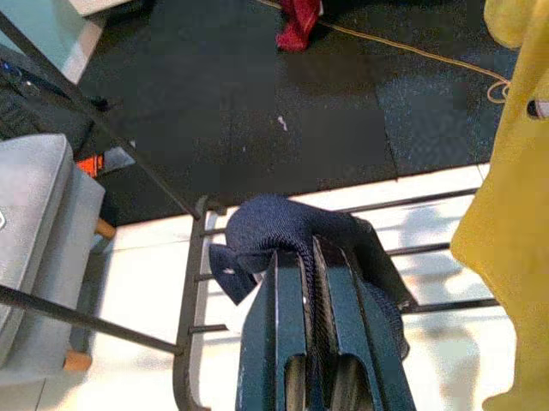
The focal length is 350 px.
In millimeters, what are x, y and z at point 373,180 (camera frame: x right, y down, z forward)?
(253, -56, 889)

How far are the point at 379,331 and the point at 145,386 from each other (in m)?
0.881

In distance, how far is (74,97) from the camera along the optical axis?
1.713 ft

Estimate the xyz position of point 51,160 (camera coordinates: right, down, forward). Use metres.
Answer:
(-0.494, -0.093, 0.769)

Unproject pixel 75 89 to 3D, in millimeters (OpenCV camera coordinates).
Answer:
(-298, -169, 519)

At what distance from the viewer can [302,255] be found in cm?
10.0

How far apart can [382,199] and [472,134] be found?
288 mm

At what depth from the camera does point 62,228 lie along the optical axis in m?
0.773

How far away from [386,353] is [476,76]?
1.119 meters

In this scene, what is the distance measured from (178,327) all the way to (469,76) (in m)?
0.998

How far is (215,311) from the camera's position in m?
0.832

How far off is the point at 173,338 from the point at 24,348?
0.976ft

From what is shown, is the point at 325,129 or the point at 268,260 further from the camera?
the point at 325,129

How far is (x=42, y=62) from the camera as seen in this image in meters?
0.462

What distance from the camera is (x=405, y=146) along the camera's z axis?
912 mm

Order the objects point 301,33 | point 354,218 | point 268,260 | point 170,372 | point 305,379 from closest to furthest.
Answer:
point 305,379 < point 268,260 < point 354,218 < point 170,372 < point 301,33

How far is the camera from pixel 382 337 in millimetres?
73

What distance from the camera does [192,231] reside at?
0.813 meters

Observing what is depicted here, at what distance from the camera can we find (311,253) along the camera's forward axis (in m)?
0.103

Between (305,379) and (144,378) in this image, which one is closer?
(305,379)

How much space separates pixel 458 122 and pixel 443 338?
550mm

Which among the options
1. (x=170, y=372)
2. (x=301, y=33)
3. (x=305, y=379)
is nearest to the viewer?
(x=305, y=379)

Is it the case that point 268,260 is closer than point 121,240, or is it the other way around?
point 268,260
